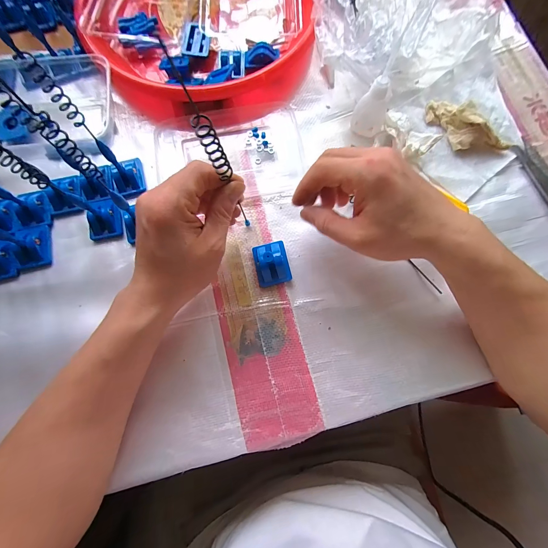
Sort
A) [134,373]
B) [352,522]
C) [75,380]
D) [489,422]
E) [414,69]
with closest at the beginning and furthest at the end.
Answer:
[75,380] < [134,373] < [352,522] < [414,69] < [489,422]

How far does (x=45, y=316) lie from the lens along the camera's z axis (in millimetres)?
272

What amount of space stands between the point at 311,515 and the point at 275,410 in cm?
12.7

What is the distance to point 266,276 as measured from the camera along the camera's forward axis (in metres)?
0.28

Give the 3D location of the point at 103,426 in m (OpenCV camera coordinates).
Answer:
(-0.134, 0.120, 0.215)

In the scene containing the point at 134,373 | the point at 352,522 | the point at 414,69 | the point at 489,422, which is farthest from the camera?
the point at 489,422

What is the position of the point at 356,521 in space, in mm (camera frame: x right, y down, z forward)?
(78, 234, 258)

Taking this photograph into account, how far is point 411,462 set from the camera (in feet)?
1.38

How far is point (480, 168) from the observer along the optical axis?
315 millimetres

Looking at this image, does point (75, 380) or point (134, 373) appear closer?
point (75, 380)

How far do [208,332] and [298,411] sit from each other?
0.376 feet

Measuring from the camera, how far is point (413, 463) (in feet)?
1.38

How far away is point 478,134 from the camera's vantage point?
30.8 cm

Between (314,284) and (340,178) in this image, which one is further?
(314,284)

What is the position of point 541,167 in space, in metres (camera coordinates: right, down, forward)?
(0.307, -0.122, 0.313)

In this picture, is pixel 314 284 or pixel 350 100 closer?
pixel 314 284

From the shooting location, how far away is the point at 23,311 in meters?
0.27

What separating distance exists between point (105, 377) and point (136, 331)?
4.1cm

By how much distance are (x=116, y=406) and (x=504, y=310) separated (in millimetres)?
318

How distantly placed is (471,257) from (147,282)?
24.1 cm

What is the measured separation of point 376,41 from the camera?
0.29 meters

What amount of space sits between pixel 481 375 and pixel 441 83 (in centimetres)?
34.0

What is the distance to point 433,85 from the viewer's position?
337mm
